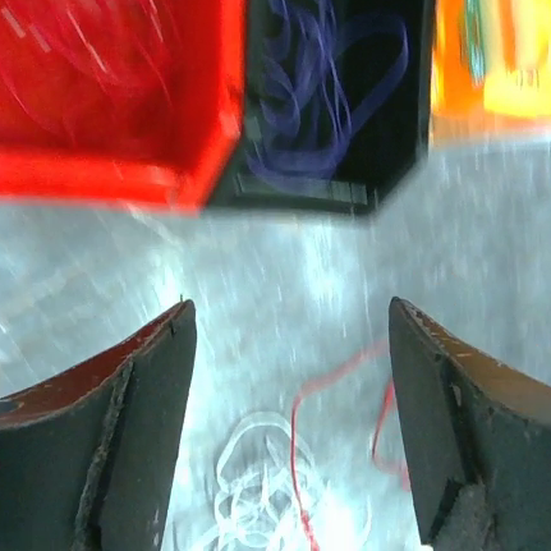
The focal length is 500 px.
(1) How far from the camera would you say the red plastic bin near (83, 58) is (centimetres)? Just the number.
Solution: 26.0
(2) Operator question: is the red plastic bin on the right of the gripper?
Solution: No
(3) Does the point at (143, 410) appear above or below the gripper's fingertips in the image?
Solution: Below
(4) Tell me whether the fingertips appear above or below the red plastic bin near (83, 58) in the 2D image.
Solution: Below
